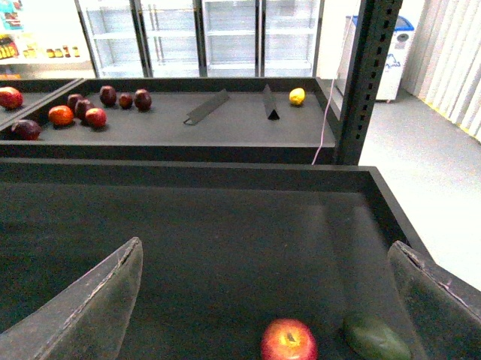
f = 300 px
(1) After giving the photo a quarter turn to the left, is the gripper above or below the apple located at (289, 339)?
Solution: below
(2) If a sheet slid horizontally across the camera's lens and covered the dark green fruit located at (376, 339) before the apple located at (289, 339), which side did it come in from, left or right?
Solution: right
